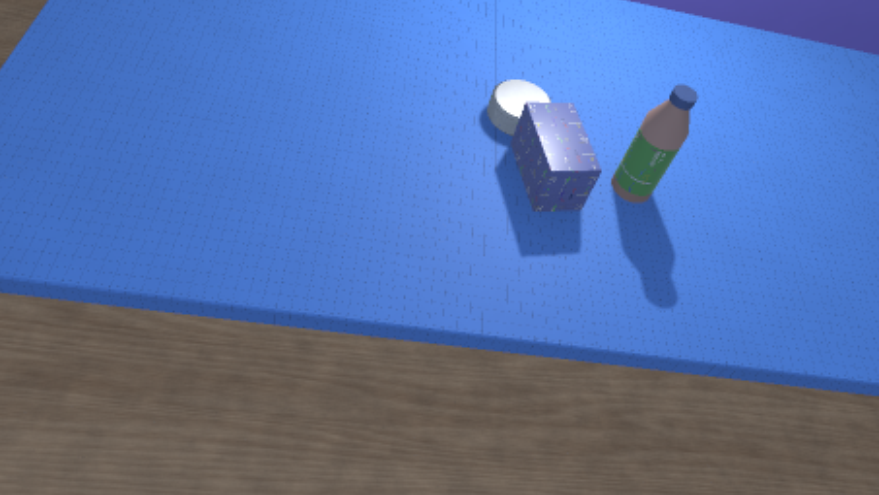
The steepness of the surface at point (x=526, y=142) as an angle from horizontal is 90 deg.
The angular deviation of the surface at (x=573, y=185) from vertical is 0 deg.
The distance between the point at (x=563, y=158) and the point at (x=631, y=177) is 11.4 centimetres.
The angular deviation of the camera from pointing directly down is 37 deg.
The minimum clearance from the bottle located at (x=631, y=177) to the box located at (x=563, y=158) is 5.8 centimetres.
